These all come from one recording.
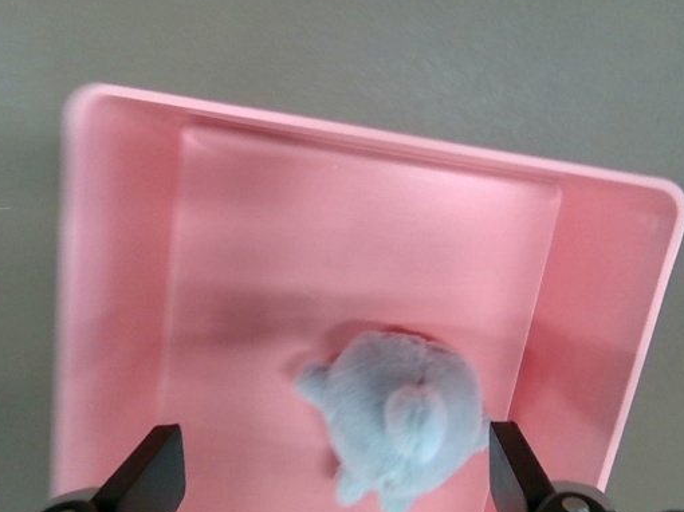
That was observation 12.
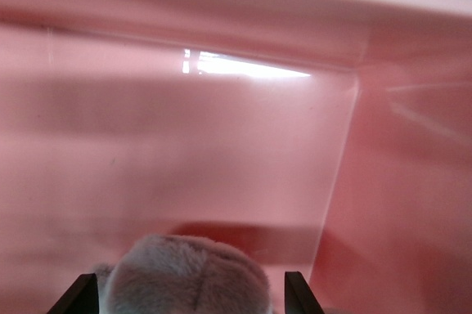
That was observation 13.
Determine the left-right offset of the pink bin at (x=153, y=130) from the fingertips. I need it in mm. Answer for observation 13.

21 millimetres to the left

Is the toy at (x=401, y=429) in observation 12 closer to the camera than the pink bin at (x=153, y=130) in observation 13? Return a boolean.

false

